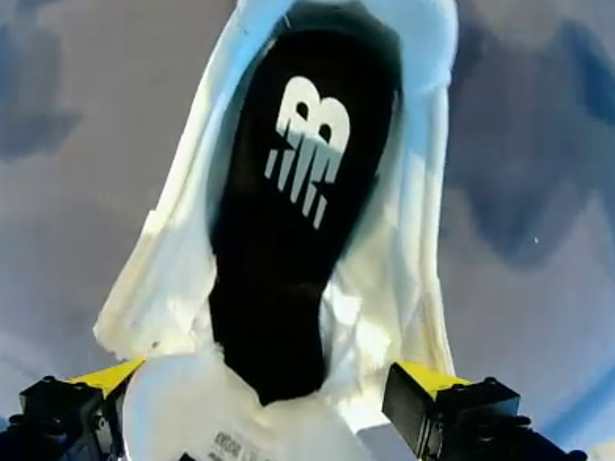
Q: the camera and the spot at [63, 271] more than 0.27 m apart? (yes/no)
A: No
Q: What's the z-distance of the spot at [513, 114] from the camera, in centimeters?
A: 16.6
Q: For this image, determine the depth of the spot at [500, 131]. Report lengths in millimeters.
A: 170
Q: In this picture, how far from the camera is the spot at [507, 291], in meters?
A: 0.207
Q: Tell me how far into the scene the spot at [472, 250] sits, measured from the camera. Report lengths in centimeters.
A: 19.5
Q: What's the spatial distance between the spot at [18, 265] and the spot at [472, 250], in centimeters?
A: 33.5
